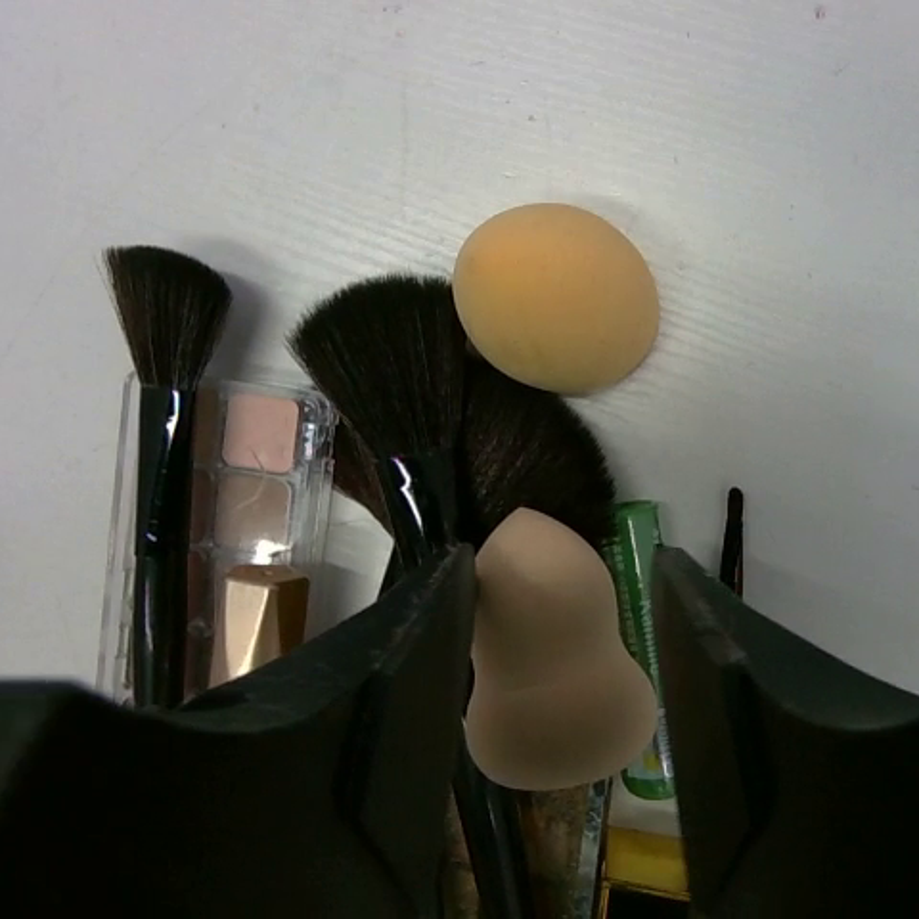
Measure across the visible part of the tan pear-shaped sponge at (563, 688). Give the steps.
Physical span ≈ 5.2 cm
Edge pixels: (557, 788), (573, 530)
Span in the image = √((573 - 557)² + (788 - 530)²) = 258 px
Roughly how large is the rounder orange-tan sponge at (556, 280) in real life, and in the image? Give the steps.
Physical span ≈ 4.1 cm
Edge pixels: (556, 203), (556, 393)
Span in the image = 393 - 203 = 190 px
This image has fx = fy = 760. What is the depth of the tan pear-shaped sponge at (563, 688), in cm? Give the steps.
Depth = focal length × physical span / span in the image = 760 × 5.2 / 258 = 15.3 cm
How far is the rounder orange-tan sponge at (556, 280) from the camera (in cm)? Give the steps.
Depth = focal length × physical span / span in the image = 760 × 4.1 / 190 = 16.4 cm
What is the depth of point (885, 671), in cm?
18.1
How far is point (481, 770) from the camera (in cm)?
15.6
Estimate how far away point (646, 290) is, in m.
0.17
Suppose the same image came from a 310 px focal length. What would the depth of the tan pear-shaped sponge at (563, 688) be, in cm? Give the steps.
Depth = focal length × physical span / span in the image = 310 × 5.2 / 258 = 6.2 cm
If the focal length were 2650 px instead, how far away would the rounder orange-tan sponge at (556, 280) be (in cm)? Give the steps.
Depth = focal length × physical span / span in the image = 2650 × 4.1 / 190 = 57.2 cm
